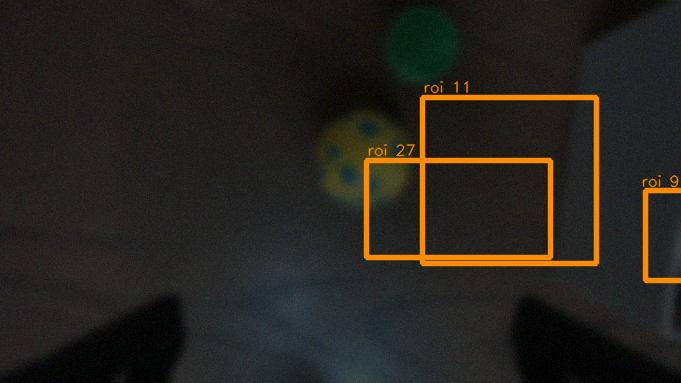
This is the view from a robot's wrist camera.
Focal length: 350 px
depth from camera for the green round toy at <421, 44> Maybe 24.2cm.
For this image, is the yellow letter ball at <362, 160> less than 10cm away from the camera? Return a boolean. false
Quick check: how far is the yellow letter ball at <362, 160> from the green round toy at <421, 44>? 10.1cm
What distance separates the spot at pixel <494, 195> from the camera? About 27.5cm from the camera.
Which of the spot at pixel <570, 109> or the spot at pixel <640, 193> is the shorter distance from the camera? The spot at pixel <640, 193> is the nearer one.
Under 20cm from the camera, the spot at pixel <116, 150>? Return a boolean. false
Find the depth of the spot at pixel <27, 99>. 26.5cm.
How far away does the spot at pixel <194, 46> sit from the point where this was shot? It's 26.5cm away.
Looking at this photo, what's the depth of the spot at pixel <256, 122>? About 26.9cm from the camera.
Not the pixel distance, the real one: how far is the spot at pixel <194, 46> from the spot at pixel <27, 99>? Approximately 13.6cm.
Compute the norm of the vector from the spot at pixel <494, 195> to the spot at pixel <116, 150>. 30.0cm or so.
